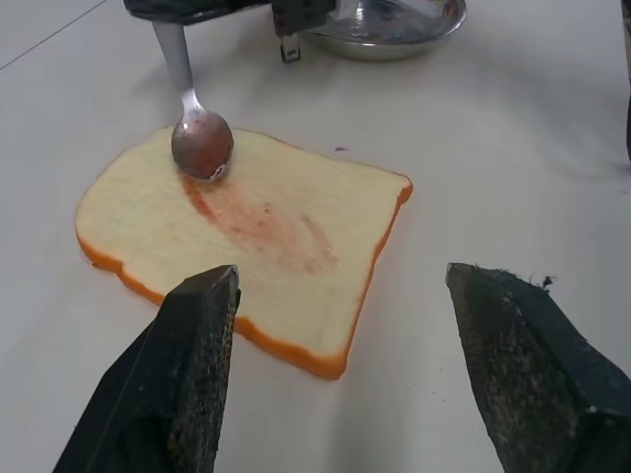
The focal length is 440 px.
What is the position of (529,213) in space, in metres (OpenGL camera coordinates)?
(0.108, 0.011, -0.223)

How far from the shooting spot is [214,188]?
206 mm

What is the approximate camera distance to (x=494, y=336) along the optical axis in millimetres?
80

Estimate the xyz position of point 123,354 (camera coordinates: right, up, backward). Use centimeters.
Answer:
(-3.2, -2.0, -7.1)

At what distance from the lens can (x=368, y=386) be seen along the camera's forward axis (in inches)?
6.38

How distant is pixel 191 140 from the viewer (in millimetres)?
195

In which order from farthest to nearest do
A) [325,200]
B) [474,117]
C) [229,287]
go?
[474,117] > [325,200] > [229,287]

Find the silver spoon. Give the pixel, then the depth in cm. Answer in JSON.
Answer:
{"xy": [200, 139], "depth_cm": 19.5}

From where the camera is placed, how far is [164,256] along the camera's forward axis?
18.1 cm

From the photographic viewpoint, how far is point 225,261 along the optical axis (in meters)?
0.181

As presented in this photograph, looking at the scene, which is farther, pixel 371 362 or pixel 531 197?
pixel 531 197

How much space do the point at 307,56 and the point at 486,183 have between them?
15.1 cm

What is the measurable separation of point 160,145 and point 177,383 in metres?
0.182

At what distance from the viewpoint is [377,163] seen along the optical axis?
238 mm

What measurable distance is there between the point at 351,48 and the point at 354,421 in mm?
235

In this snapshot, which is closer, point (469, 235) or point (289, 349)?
point (289, 349)

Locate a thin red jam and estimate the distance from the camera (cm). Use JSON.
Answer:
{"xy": [262, 217], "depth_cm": 19.8}

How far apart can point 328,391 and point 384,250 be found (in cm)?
7.2

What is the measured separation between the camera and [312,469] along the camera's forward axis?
14.3 cm
